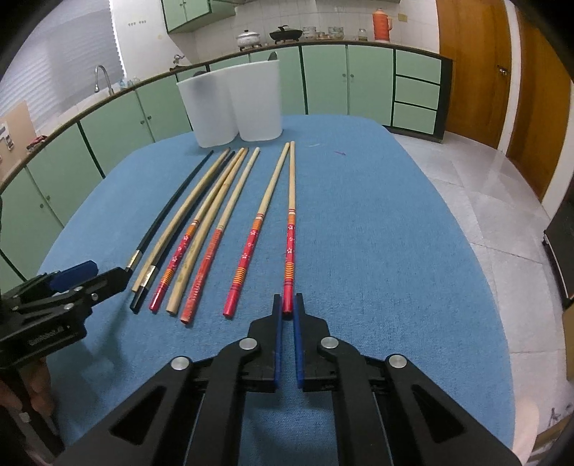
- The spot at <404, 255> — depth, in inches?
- ~5.4 inches
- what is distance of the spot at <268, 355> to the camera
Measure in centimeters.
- ~7.1 centimeters
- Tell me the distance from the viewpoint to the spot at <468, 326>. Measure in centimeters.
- ~9.4 centimeters
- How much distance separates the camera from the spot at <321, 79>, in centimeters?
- ~137.8 centimeters
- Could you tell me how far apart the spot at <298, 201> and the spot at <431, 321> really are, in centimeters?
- ~13.8 centimeters
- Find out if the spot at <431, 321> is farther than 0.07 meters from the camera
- yep
